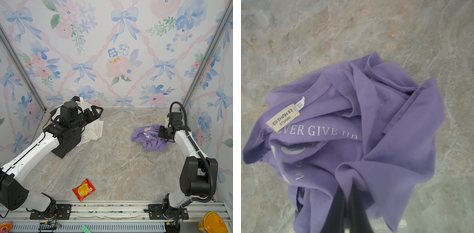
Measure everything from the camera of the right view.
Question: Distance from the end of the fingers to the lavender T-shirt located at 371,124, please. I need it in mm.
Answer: 75 mm

